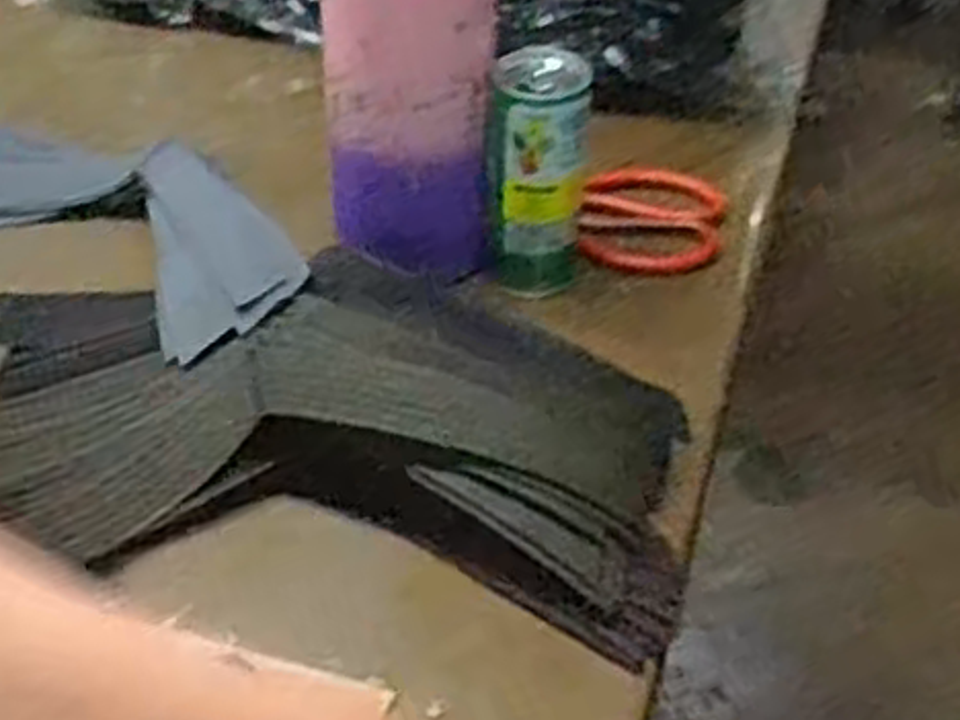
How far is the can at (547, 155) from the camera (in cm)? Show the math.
Opposite edges: (544, 45), (534, 296)
True size ≈ 13.5 cm
Size in the image = √((544 - 534)² + (296 - 45)²) = 251 px
Focal length ≈ 1350 px
Distance from the camera = focal length × true size / size in the image = 1350 × 13.5 / 251 = 72.6 cm
